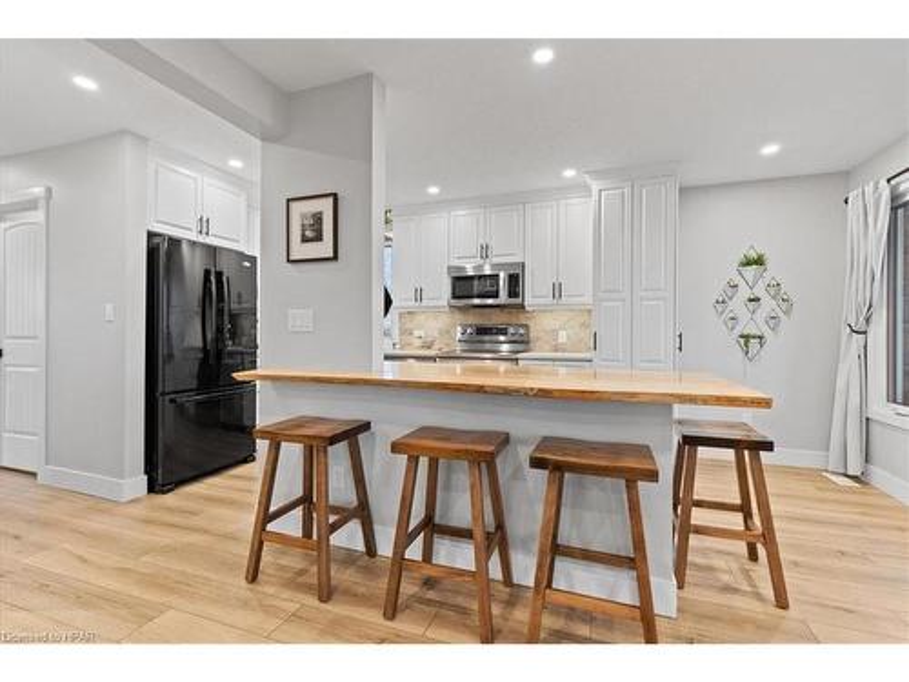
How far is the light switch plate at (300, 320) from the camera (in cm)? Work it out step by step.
Endpoints: (287, 320), (313, 320)
Physical size ≈ 14.8 cm
Size in the image = 313 - 287 = 26 px
Focal length ≈ 460 px
Distance = focal length · physical size / size in the image = 460 · 14.8 / 26 = 261.8 cm
